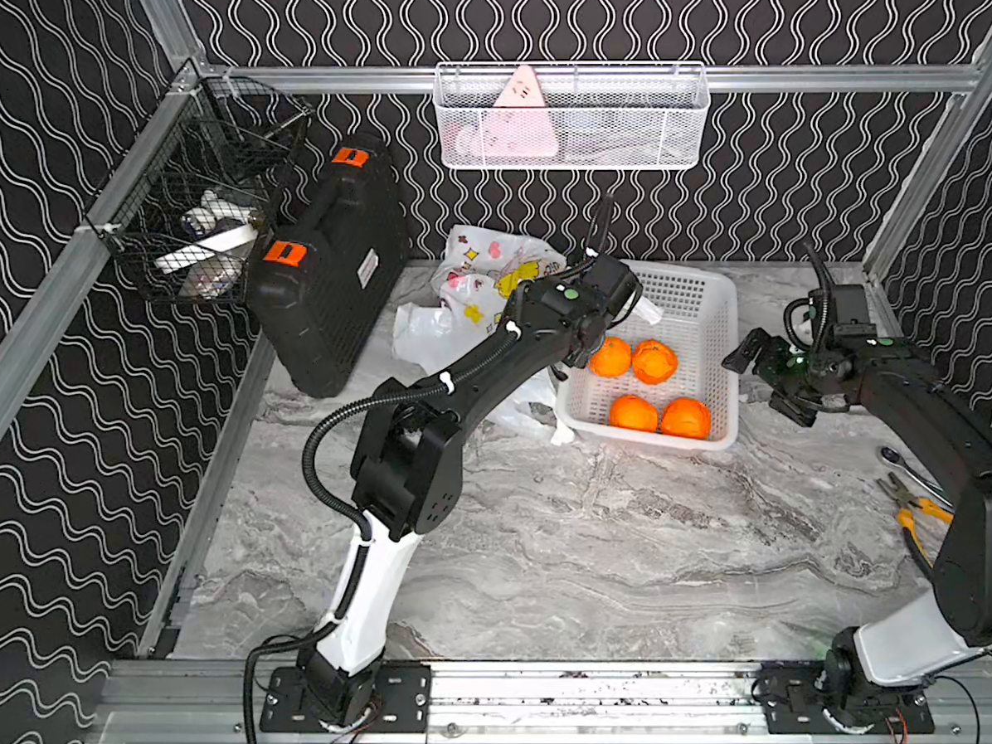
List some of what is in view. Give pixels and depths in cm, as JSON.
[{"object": "black tool case", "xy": [321, 290], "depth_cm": 89.8}, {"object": "white rolls in wire basket", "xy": [221, 232], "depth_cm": 76.8}, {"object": "pink triangle item", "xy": [519, 124], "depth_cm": 88.0}]
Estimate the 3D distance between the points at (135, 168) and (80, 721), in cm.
66.8
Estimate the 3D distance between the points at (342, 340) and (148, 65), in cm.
46.7
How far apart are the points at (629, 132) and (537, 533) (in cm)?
62.6
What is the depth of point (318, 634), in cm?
64.9
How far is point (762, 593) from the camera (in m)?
0.843
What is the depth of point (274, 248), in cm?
86.1
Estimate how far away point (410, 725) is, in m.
0.740
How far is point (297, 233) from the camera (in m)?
0.890
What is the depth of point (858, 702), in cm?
69.4
